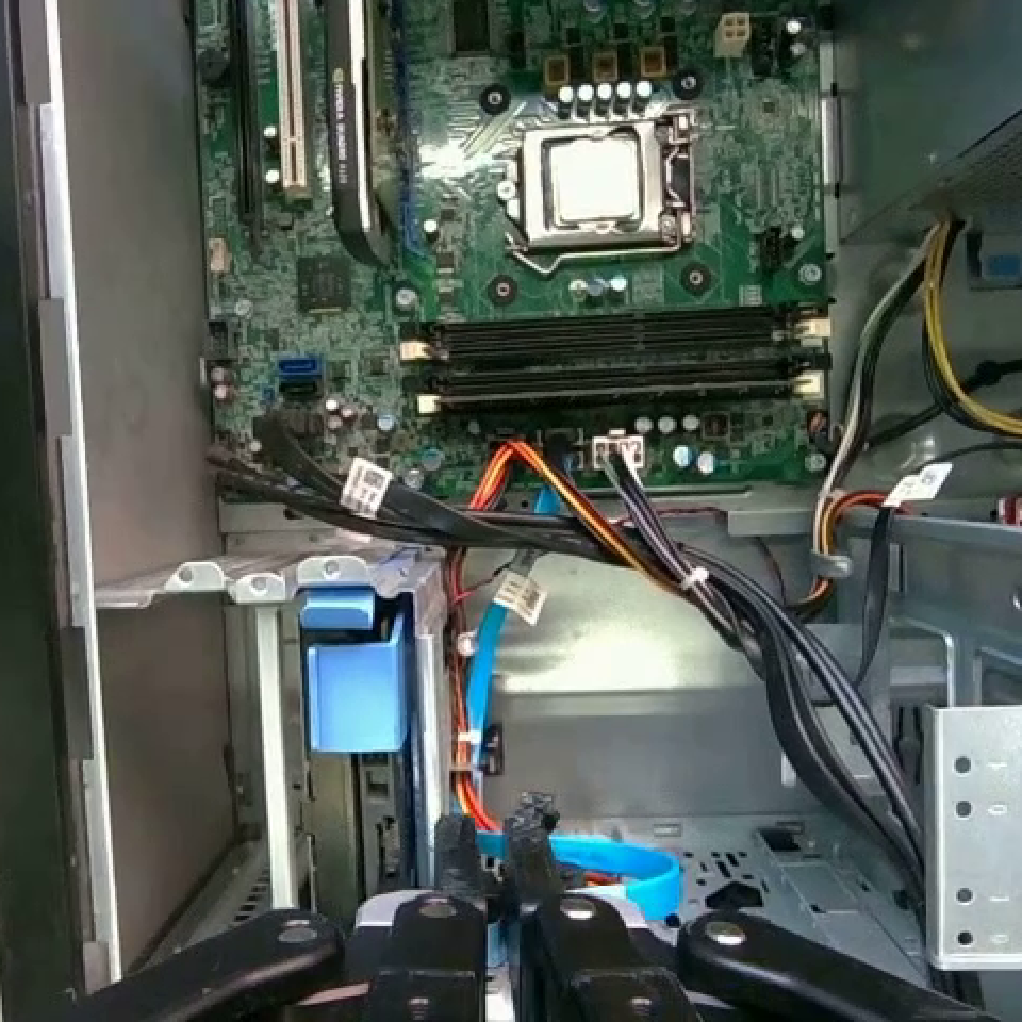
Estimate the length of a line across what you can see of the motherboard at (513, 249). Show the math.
Real size ≈ 24.4 cm
Opposite edges: (207, 249), (825, 249)
Apparent size = 825 - 207 = 618 px
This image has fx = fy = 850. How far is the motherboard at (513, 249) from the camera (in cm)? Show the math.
Depth = focal length * real size / apparent size = 850 * 24.4 / 618 = 33.6 cm
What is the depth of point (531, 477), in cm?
33.1
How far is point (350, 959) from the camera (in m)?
0.107
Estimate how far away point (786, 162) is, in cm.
32.5
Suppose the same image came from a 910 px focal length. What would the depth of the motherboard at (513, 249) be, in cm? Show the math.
Depth = focal length * real size / apparent size = 910 * 24.4 / 618 = 35.9 cm
